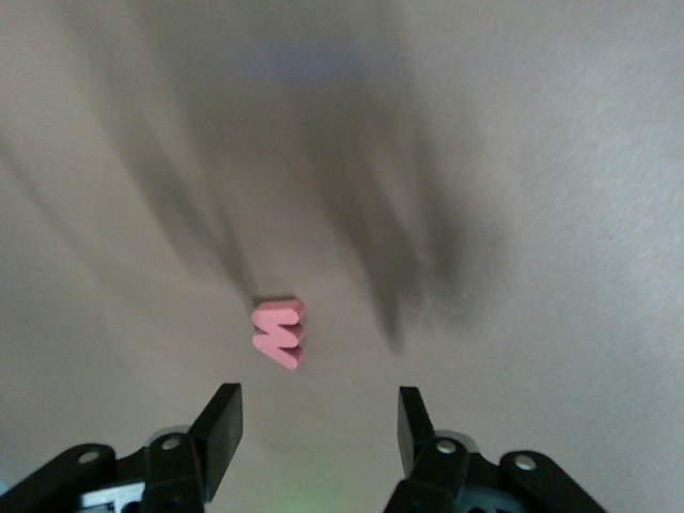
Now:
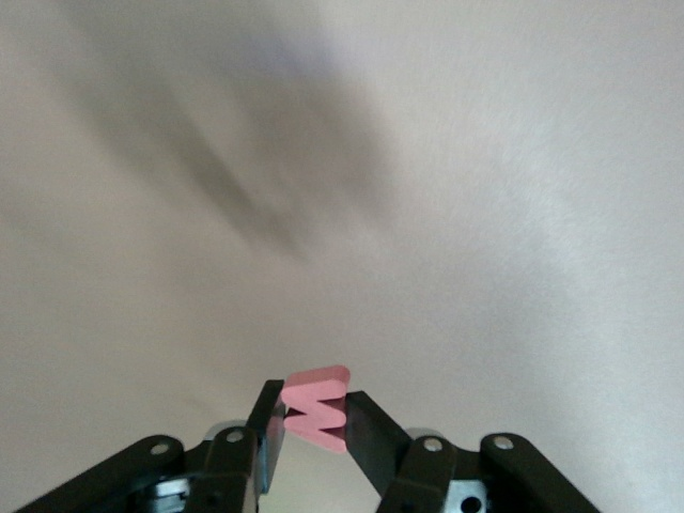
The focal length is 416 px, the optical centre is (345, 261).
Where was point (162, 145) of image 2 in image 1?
out of view
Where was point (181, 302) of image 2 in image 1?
out of view
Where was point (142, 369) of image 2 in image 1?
[317, 26]
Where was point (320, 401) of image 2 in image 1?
moved
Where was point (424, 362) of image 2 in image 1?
out of view
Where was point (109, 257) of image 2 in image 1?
out of view
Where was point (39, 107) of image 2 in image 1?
out of view
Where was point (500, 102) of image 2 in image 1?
out of view
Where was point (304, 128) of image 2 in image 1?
out of view
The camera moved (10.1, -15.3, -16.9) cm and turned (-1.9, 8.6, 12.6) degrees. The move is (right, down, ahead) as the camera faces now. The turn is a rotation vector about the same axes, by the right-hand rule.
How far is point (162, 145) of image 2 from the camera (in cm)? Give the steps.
Same point in image 1: out of view, so can't triangulate
Depth ≈ 20.8 cm
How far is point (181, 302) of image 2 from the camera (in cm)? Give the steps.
Same point in image 1: out of view, so can't triangulate
Depth ≈ 26.1 cm
